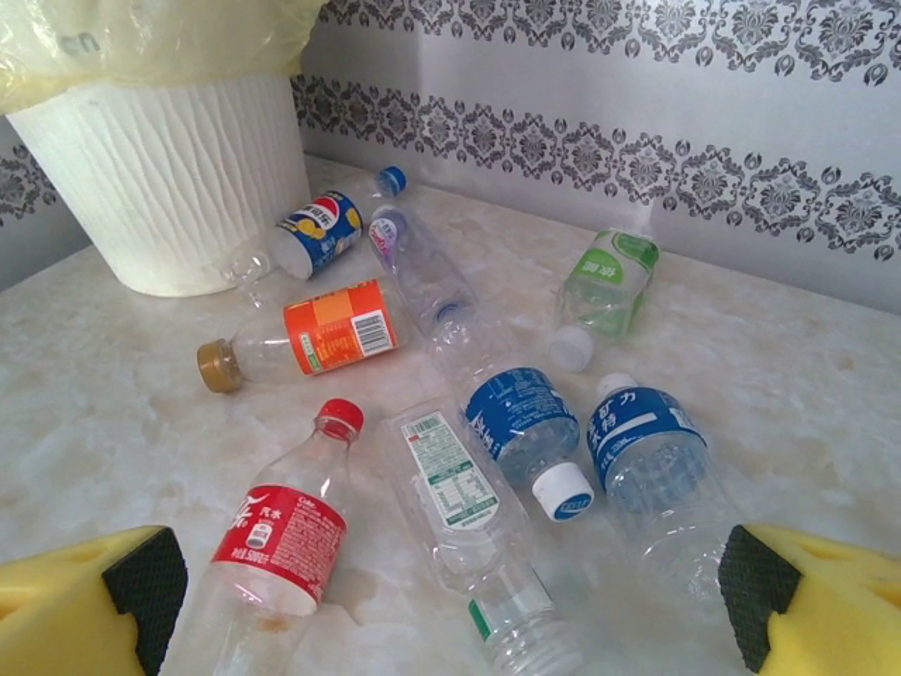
Operator: In standard image pixel coordinates, would the check x(the white label at (465, 514)) > x(the red-label bottle at (275, 542)) pass?
(1) no
(2) yes
Robot: 2
Operator: If a finger tracing straight across the picture must touch the white label at (465, 514) before the red-label bottle at (275, 542), does it start from the left or right?
(1) right
(2) left
Robot: 1
